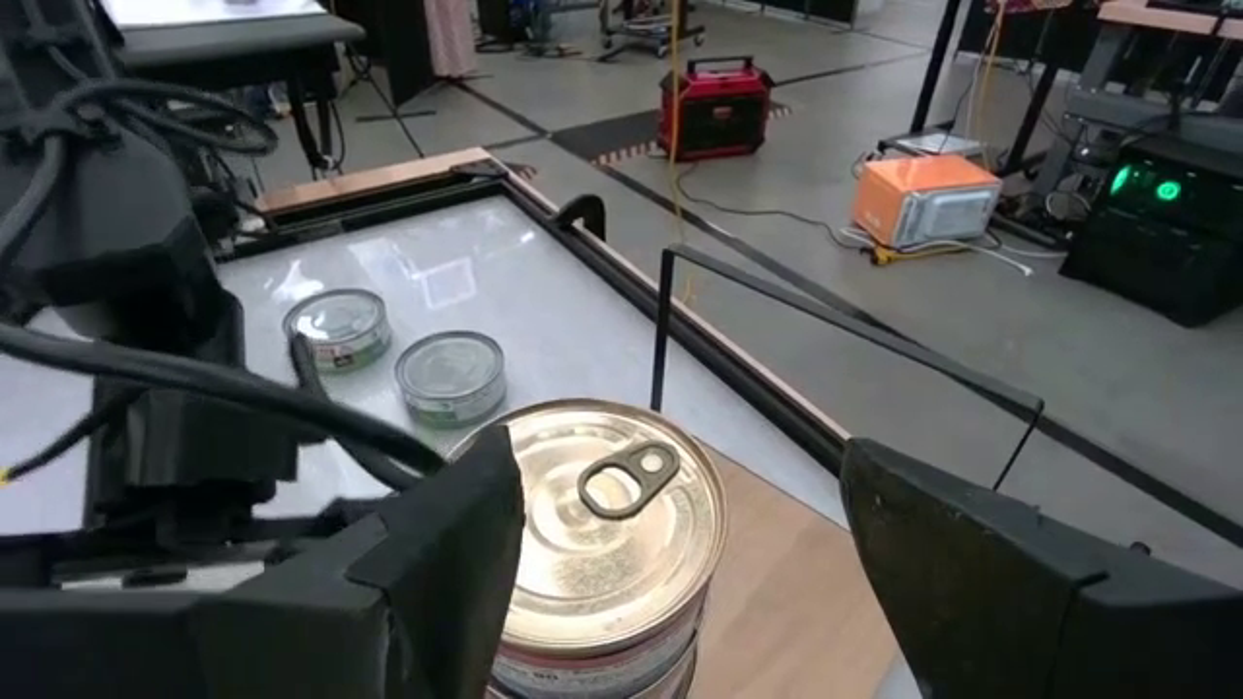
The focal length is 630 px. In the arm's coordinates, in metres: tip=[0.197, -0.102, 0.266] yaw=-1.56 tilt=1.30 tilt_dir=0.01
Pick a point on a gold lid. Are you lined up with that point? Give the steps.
Gold lid: pixel (614, 565)
Spot straight below the gripper: below the image
Gap right in the image ≈ -0.014 m
Gap up in the image ≈ 0.021 m
Image right, in the arm's axes = (cos(yaw), sin(yaw)) = (cos(-1.56), sin(-1.56)) = (0.011, -1.000)
Image up, in the arm's axes = (-sin(yaw), cos(yaw)) = (1.000, 0.011)
Move = gap right × image right + gap up × image up = -0.014 × (0.011, -1.000) + 0.021 × (1.000, 0.011) = (0.021, 0.014) m
New position = tip + move = (0.197, -0.102) + (0.021, 0.014) = (0.218, -0.088) m
Length of the move = √(0.021² + 0.014²) = 0.025 m
Lined up (within 0.02 m)? 0.025 ≥ 0.02, so no
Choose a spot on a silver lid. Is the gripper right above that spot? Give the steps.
Silver lid: pixel (451, 366)
Spot straight below the gripper: below the image
Gap right in the image ≈ -0.151 m
Gap up in the image ≈ 0.321 m
Image right, in the arm's axes = (cos(yaw), sin(yaw)) = (cos(-1.56), sin(-1.56)) = (0.011, -1.000)
Image up, in the arm's axes = (-sin(yaw), cos(yaw)) = (1.000, 0.011)
Move = gap right × image right + gap up × image up = -0.151 × (0.011, -1.000) + 0.321 × (1.000, 0.011) = (0.319, 0.155) m
New position = tip + move = (0.197, -0.102) + (0.319, 0.155) = (0.516, 0.053) m
Length of the move = √(0.319² + 0.155²) = 0.355 m
Lined up (within 0.02 m)? 0.355 ≥ 0.02, so no
